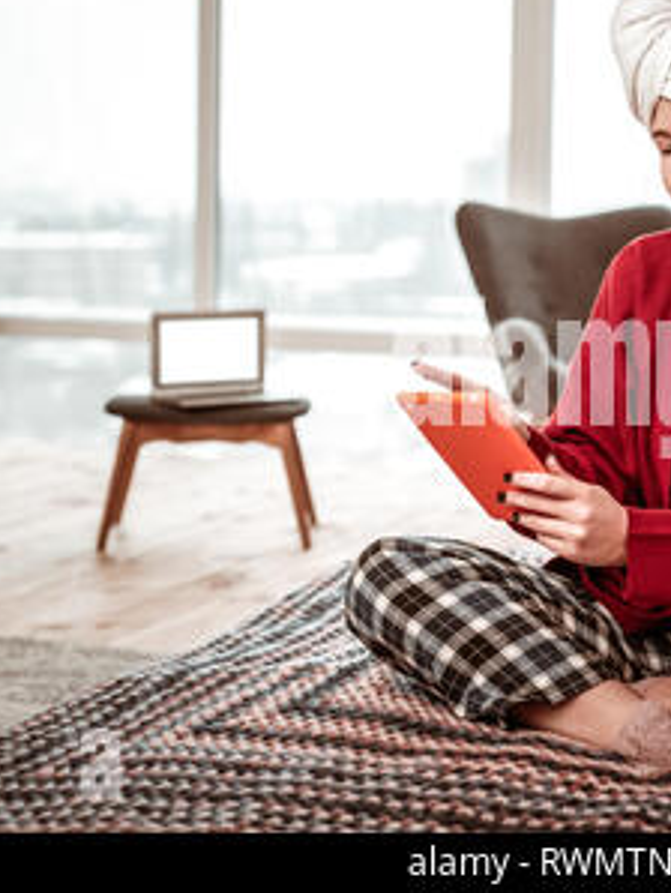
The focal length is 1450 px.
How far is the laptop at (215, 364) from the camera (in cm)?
371.3
